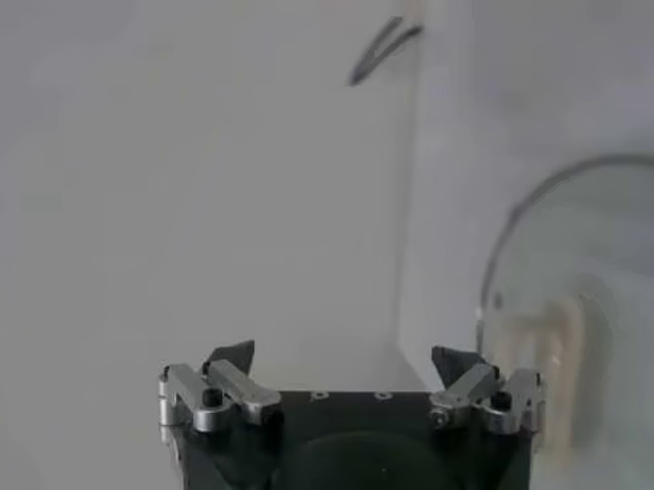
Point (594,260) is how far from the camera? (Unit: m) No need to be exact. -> ~0.29 metres
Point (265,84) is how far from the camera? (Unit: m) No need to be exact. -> ~0.59 metres
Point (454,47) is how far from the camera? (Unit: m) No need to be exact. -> ~0.51 metres
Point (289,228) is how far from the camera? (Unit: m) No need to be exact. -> ~0.65 metres
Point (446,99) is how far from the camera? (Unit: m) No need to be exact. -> ~0.53 metres
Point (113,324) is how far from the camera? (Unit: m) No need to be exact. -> ~0.64 metres
